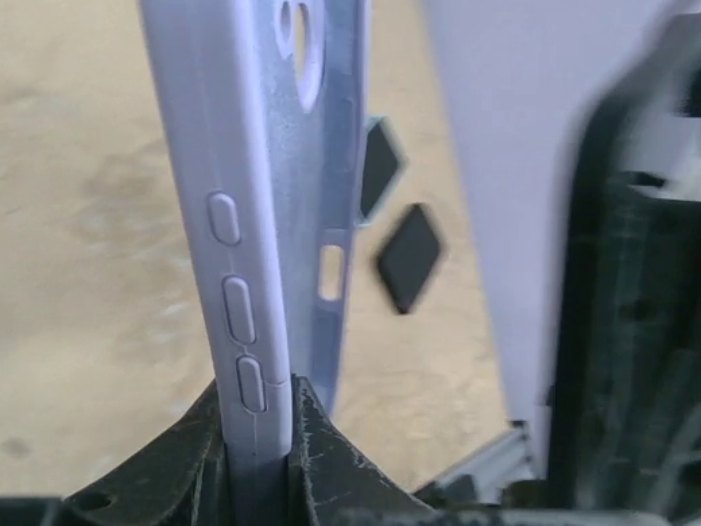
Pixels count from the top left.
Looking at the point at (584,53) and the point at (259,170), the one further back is the point at (584,53).
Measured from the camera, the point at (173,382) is 0.379 m away.
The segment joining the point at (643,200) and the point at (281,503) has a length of 0.170 m.
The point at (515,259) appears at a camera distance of 0.839 m.
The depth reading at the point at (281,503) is 0.102 m.
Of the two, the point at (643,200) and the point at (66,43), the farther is the point at (66,43).
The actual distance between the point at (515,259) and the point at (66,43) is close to 0.642 m.
